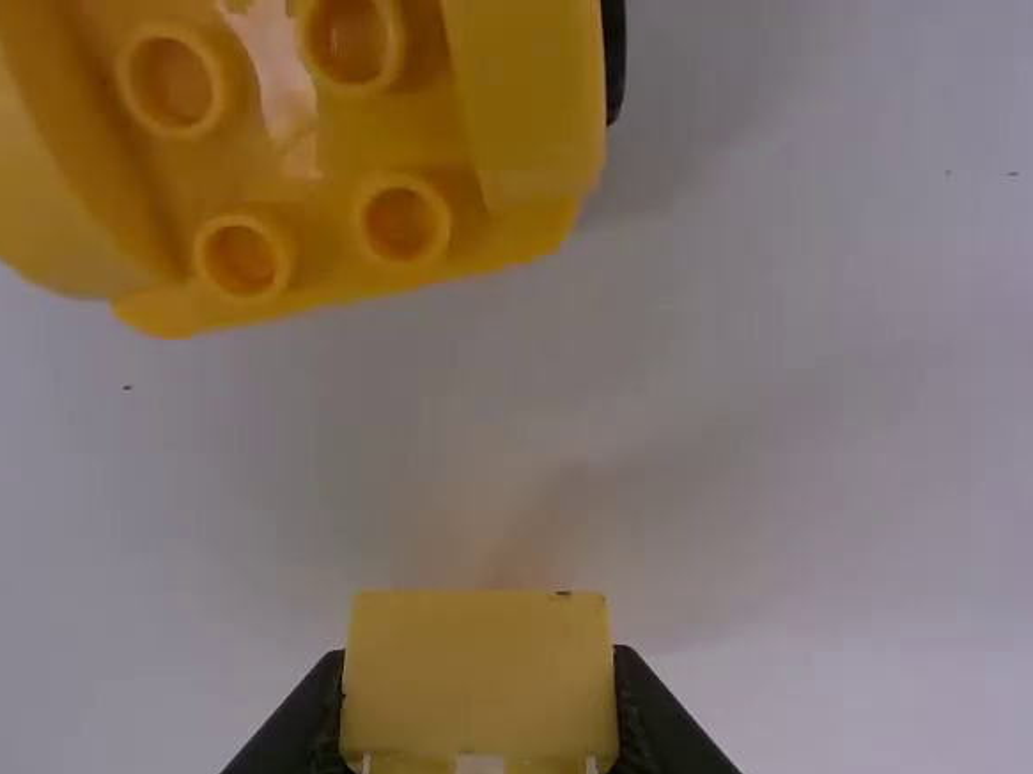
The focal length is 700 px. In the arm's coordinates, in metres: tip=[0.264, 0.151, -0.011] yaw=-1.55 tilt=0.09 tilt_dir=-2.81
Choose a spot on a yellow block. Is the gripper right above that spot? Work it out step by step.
Yellow block: pixel (197, 163)
Where the gripper would land: (482, 687)
Gap right in the picture ~ -0.025 m
Gap up in the picture ~ 0.068 m
Picture right, in the arm's axes = (cos(yaw), sin(yaw)) = (cos(-1.55), sin(-1.55)) = (0.021, -1.000)
Picture up, in the arm's axes = (-sin(yaw), cos(yaw)) = (1.000, 0.021)
Move = gap right * picture right + gap up * picture up = -0.025 * (0.021, -1.000) + 0.068 * (1.000, 0.021) = (0.067, 0.026) m
New position = tip + move = (0.264, 0.151) + (0.067, 0.026) = (0.331, 0.177) m
Length of the move = sqrt(0.067**2 + 0.026**2) = 0.072 m
Lined up (within 0.02 m)? 0.072 >= 0.02, so no
